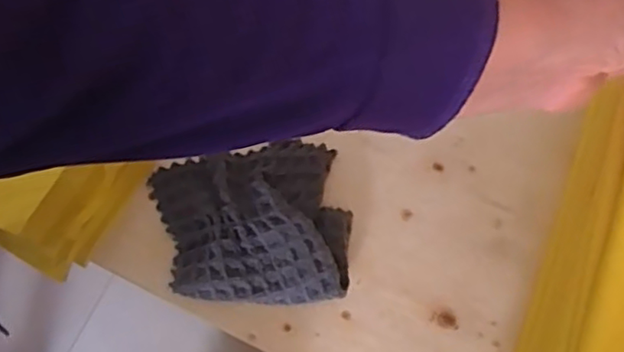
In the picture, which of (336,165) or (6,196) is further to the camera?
(336,165)

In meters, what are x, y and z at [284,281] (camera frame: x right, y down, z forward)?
(-0.018, 0.070, 0.402)

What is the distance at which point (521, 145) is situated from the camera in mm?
457

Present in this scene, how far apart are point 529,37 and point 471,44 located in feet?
0.095

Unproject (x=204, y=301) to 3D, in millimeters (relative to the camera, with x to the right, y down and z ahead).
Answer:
(-73, 85, 416)

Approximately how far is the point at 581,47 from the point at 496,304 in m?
0.201

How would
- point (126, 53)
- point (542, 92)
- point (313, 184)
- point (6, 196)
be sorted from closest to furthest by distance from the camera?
point (126, 53)
point (542, 92)
point (6, 196)
point (313, 184)

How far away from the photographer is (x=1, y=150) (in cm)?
23.2

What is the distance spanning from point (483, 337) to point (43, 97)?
311 millimetres

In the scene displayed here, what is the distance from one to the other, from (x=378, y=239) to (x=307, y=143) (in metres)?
0.087

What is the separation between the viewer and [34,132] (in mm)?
230

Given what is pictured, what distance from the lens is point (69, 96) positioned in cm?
22.4

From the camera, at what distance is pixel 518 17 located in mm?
261

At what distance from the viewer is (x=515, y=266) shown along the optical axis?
421 mm

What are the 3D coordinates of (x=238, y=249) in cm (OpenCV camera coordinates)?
(-5.0, 4.9, 41.1)

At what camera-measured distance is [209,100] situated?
0.244 metres

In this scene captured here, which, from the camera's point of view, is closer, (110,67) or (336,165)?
(110,67)

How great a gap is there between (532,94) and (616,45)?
41mm

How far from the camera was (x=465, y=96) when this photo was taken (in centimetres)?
27.1

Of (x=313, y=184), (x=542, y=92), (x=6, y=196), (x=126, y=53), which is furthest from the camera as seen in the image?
(x=313, y=184)

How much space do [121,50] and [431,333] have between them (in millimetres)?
283

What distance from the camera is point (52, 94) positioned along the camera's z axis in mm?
221

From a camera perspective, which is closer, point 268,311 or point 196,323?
point 268,311
